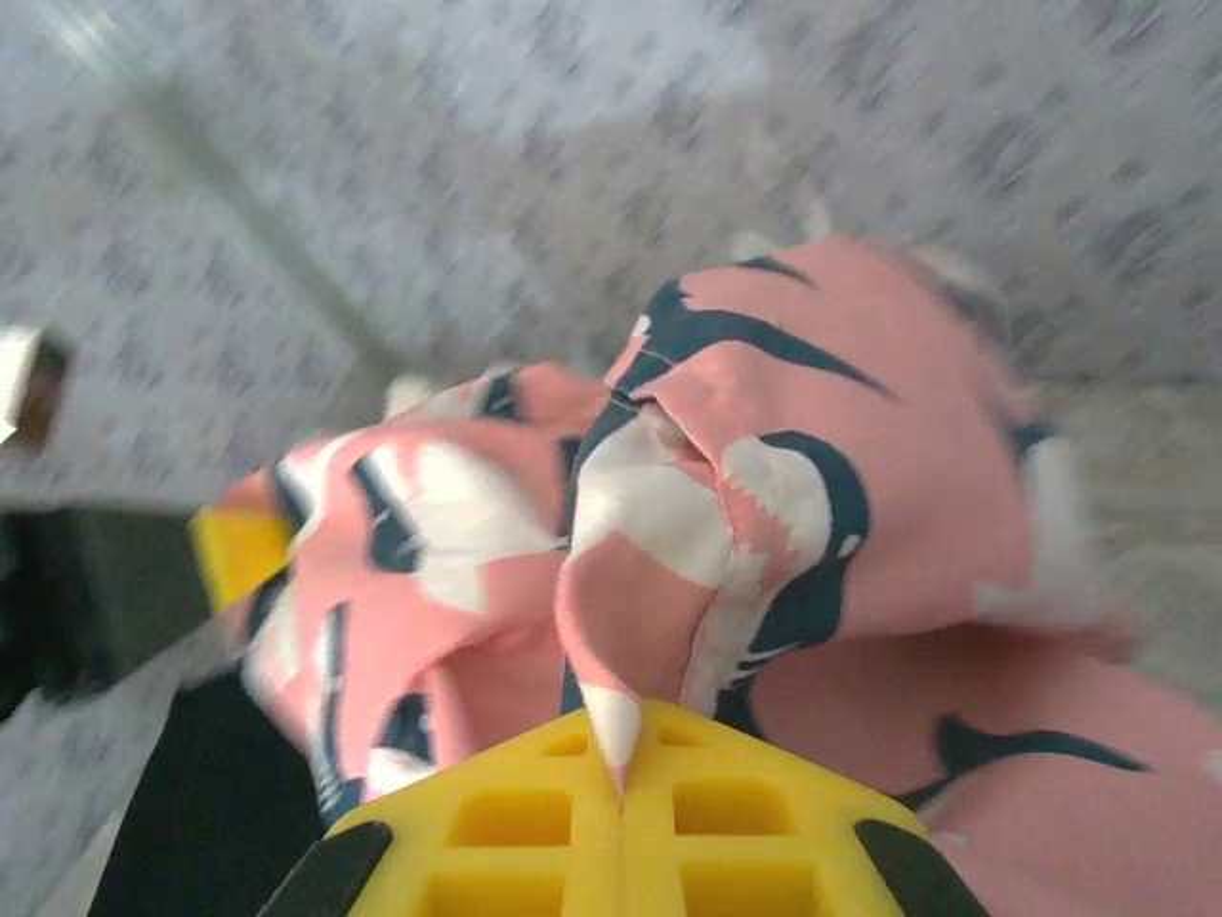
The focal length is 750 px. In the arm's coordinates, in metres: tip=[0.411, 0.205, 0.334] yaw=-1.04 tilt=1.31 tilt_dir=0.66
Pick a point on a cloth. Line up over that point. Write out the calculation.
Cloth: at (799, 530)
Where the gripper would land: (622, 741)
Error right in the image ≈ 0.027 m
Error up in the image ≈ 0.028 m
Image right, in the arm's axes = (cos(yaw), sin(yaw)) = (cos(-1.04), sin(-1.04)) = (0.506, -0.862)
Image up, in the arm's axes = (-sin(yaw), cos(yaw)) = (0.862, 0.506)
Move = error right * image right + error up * image up = 0.027 * (0.506, -0.862) + 0.028 * (0.862, 0.506) = (0.038, -0.009) m
Goal = tip + move = (0.411, 0.205) + (0.038, -0.009) = (0.449, 0.196) m
Distance to move = sqrt(0.038^2 + (-0.009)^2) = 0.039 m
Lined up already (within 0.02 m)? 0.039 >= 0.02, so no
